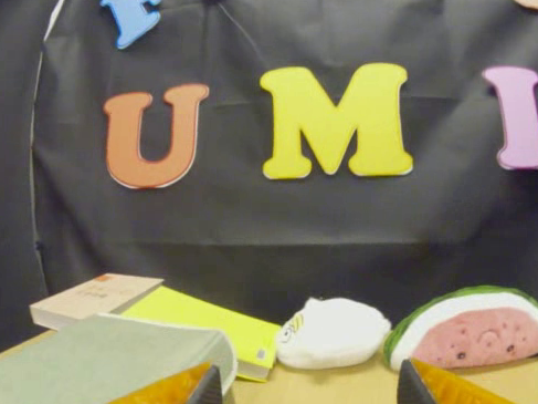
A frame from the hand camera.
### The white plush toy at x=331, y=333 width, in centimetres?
18.0 cm

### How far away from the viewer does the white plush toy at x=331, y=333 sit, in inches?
20.7 in

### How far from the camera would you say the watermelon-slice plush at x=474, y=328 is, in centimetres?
48.6 cm

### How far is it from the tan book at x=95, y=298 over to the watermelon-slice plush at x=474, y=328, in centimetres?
63.5 cm

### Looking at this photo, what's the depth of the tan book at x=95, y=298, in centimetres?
52.9 cm

